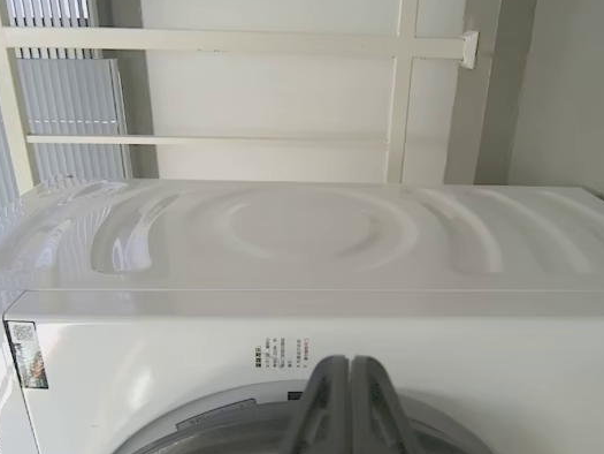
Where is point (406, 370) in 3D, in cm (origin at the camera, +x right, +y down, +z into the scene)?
(8.9, 12.1, 46.0)

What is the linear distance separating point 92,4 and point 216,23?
0.809 ft

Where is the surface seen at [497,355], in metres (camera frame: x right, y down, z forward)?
(0.165, 0.108, 0.457)

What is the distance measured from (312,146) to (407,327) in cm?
82.8

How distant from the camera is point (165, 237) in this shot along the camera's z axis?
1.948 feet

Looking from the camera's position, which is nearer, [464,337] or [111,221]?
[464,337]

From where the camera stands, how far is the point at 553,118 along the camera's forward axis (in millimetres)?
970

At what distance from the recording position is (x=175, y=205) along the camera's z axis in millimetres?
690

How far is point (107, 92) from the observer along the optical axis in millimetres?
1225

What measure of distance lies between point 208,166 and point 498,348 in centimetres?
91.0

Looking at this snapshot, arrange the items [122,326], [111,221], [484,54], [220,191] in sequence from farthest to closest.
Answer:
1. [484,54]
2. [220,191]
3. [111,221]
4. [122,326]

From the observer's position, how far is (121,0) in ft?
3.844

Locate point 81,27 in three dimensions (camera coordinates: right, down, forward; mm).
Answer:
(-446, -403, 1199)

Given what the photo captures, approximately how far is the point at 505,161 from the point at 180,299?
2.740ft

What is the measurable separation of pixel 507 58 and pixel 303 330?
32.20 inches

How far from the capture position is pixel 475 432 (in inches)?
19.03

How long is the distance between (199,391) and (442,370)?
8.11 inches

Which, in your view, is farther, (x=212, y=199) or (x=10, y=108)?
(x=10, y=108)

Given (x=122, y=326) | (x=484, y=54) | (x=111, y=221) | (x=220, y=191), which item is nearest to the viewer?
(x=122, y=326)

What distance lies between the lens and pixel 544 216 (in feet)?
2.177

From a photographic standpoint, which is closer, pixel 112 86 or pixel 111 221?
pixel 111 221

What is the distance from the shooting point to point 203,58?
1182mm

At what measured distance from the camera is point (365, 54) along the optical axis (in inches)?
45.72
